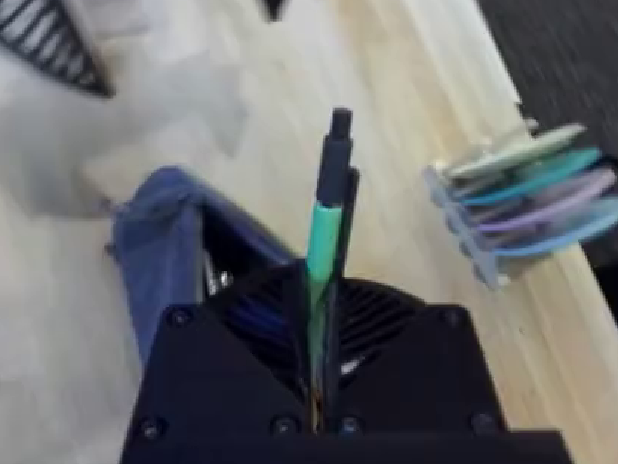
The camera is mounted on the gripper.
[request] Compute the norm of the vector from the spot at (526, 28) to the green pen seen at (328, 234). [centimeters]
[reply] 217.1 centimeters.
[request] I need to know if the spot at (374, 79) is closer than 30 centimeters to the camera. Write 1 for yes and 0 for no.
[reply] 0
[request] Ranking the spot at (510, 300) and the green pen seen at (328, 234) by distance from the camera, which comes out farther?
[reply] The spot at (510, 300).
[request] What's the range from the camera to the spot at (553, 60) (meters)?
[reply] 2.051 meters.
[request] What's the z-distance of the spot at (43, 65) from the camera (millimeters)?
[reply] 230 millimeters.
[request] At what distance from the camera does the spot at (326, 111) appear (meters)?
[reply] 0.483 meters.
